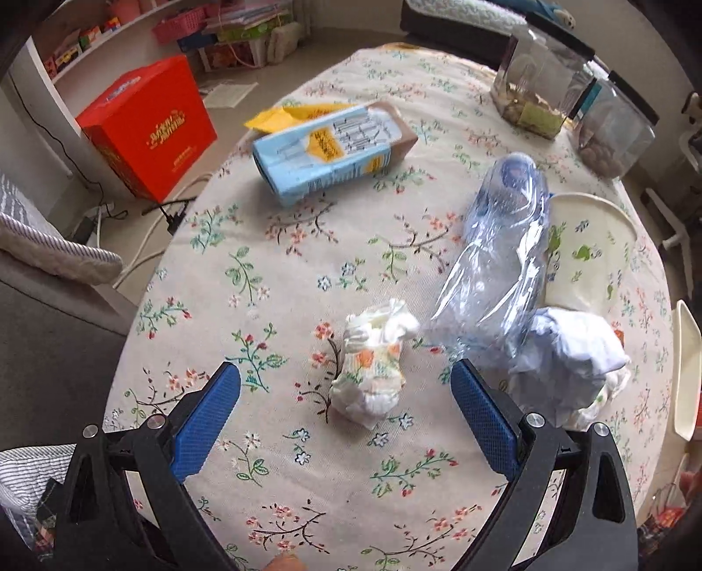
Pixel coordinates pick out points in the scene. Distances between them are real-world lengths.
> How far off is point column 322, row 64 from point column 244, row 196? No need to be exact.
Close to 95 cm.
> Point column 130, row 237 vs point column 322, row 64, which is nearer the lens?
Closer: point column 130, row 237
> Along the viewing direction, how far away is point column 200, row 222? No need to be exact.
Depth: 19 cm.
> What's the z-distance of point column 471, row 83 from the camera? No need to be exact.
Close to 27 cm.
> Need depth of point column 534, row 193 from the camera. No need to be exact.
14 cm from the camera.
> Give the depth of point column 280, row 211 relative to the camera. No need to be exact.
About 19 cm from the camera.
> How far does point column 244, row 196 lie from the point of view of this shot? No need to be exact.
I'd estimate 20 cm.
